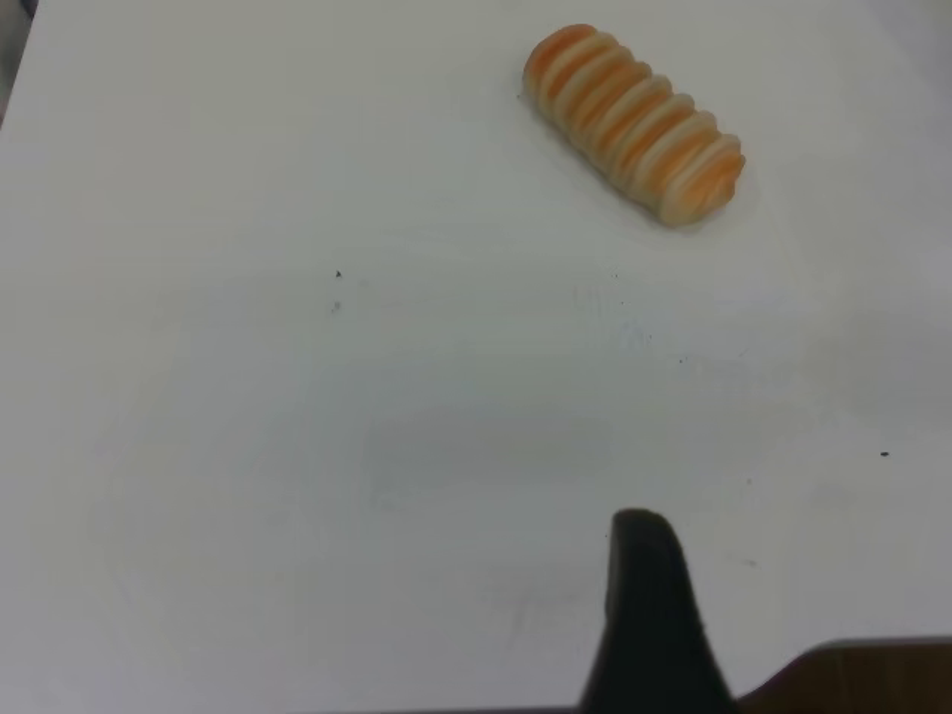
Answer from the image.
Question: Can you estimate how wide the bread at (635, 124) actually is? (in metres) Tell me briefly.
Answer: About 0.062 metres across.

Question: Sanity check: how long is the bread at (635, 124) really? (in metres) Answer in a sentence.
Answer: It's about 0.147 metres long.

